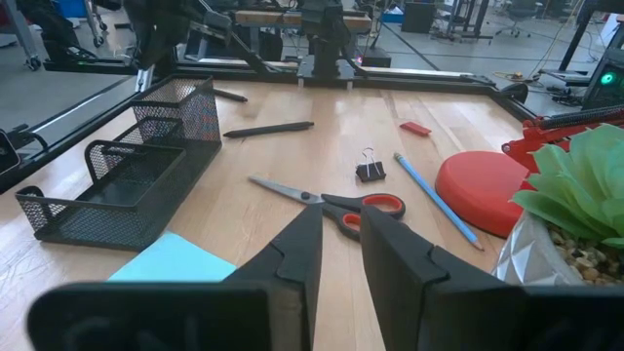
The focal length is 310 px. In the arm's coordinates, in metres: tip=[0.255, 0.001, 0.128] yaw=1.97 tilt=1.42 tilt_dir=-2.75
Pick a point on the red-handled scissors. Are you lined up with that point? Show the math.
Red-handled scissors: pixel (341, 208)
Where the gripper would land if lowered vertically: below the picture
Offset right in the picture ≈ 0.027 m
Offset up in the picture ≈ 0.180 m
Picture right, in the arm's axes = (cos(yaw), sin(yaw)) = (cos(1.97), sin(1.97)) = (-0.389, 0.921)
Picture up, in the arm's axes = (-sin(yaw), cos(yaw)) = (-0.921, -0.389)
Move = offset right * picture right + offset up * picture up = 0.027 * (-0.389, 0.921) + 0.180 * (-0.921, -0.389) = (-0.176, -0.045) m
Goal = tip + move = (0.255, 0.001) + (-0.176, -0.045) = (0.079, -0.044) m
Distance to move = sqrt((-0.176)^2 + (-0.045)^2) = 0.182 m
Lined up (within 0.02 m)? 0.182 >= 0.02, so no
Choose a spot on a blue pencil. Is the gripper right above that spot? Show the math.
Blue pencil: pixel (455, 219)
Where the gripper would land if lowered vertically: below the picture
Offset right in the picture ≈ 0.145 m
Offset up in the picture ≈ 0.172 m
Picture right, in the arm's axes = (cos(yaw), sin(yaw)) = (cos(1.97), sin(1.97)) = (-0.389, 0.921)
Picture up, in the arm's axes = (-sin(yaw), cos(yaw)) = (-0.921, -0.389)
Move = offset right * picture right + offset up * picture up = 0.145 * (-0.389, 0.921) + 0.172 * (-0.921, -0.389) = (-0.215, 0.067) m
Goal = tip + move = (0.255, 0.001) + (-0.215, 0.067) = (0.040, 0.068) m
Distance to move = sqrt((-0.215)^2 + 0.067^2) = 0.225 m
Lined up (within 0.02 m)? 0.225 >= 0.02, so no
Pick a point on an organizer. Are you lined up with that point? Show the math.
Organizer: pixel (146, 166)
Where the gripper would land if lowered vertically: below the picture
Offset right in the picture ≈ -0.185 m
Offset up in the picture ≈ 0.213 m
Picture right, in the arm's axes = (cos(yaw), sin(yaw)) = (cos(1.97), sin(1.97)) = (-0.389, 0.921)
Picture up, in the arm's axes = (-sin(yaw), cos(yaw)) = (-0.921, -0.389)
Move = offset right * picture right + offset up * picture up = -0.185 * (-0.389, 0.921) + 0.213 * (-0.921, -0.389) = (-0.124, -0.253) m
Goal = tip + move = (0.255, 0.001) + (-0.124, -0.253) = (0.131, -0.252) m
Distance to move = sqrt((-0.124)^2 + (-0.253)^2) = 0.282 m
Lined up (within 0.02 m)? 0.282 >= 0.02, so no
